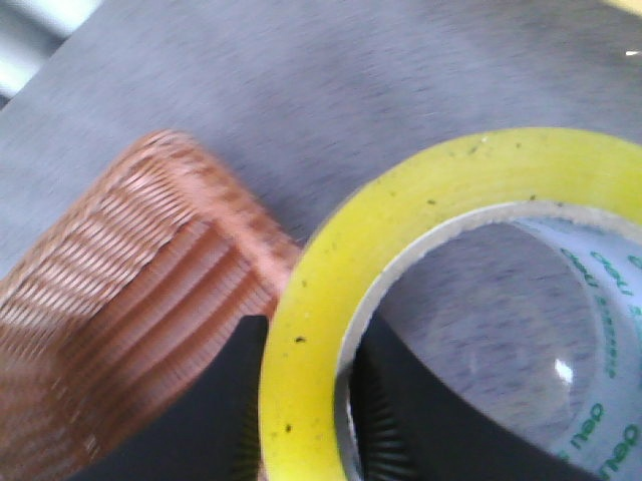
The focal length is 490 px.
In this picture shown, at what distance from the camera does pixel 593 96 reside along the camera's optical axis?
300 mm

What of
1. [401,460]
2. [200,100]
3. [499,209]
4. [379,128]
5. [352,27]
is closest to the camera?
[401,460]

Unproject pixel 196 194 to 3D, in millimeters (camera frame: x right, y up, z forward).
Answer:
(-86, 16, 335)

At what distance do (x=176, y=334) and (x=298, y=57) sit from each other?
22.4 centimetres

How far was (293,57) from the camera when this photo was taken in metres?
0.383

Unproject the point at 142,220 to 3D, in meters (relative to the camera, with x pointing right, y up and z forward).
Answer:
(-0.124, -0.002, 0.342)

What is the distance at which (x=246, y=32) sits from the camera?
0.404 meters

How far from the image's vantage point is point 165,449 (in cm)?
6.2

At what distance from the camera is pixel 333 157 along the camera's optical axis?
0.349 metres

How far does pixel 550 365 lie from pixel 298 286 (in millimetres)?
235

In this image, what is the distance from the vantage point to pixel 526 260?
289 millimetres

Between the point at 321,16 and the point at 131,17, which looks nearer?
the point at 321,16

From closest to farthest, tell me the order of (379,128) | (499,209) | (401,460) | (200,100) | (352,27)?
(401,460), (499,209), (379,128), (352,27), (200,100)

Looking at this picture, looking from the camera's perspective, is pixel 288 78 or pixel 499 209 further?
pixel 288 78

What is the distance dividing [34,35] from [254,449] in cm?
50.2

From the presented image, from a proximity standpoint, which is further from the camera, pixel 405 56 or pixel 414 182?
pixel 405 56

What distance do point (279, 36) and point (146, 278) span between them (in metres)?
0.212

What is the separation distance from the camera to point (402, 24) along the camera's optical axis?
358 millimetres

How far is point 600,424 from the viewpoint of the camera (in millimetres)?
128

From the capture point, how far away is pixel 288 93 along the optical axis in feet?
1.234

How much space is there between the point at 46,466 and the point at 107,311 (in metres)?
0.103

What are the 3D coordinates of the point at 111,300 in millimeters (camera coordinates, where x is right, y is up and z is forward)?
(-154, -60, 362)

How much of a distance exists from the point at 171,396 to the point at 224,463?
29.8cm
